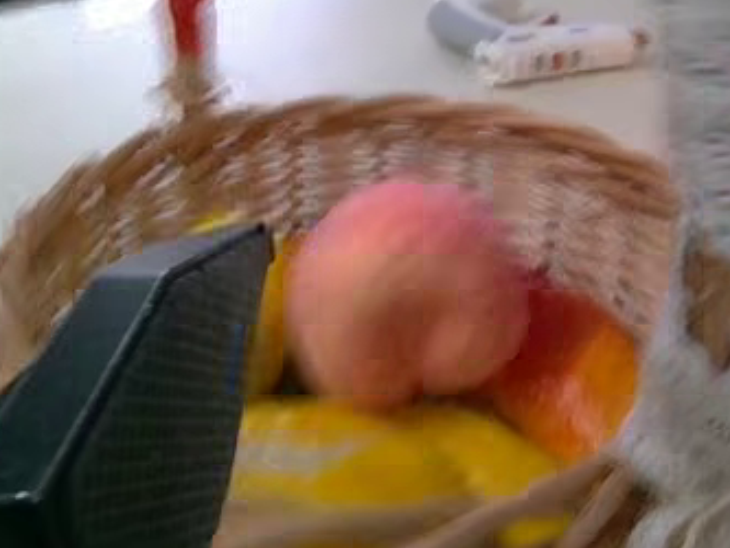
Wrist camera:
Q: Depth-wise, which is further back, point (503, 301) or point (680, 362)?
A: Point (503, 301).
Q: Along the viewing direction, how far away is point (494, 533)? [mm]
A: Approx. 132 millimeters.
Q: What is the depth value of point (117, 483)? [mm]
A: Approx. 68 millimeters.
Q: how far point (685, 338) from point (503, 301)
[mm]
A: Approx. 108 millimeters.
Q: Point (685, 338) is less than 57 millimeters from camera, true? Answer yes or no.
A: No.
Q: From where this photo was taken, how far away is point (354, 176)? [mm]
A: Approx. 294 millimeters.
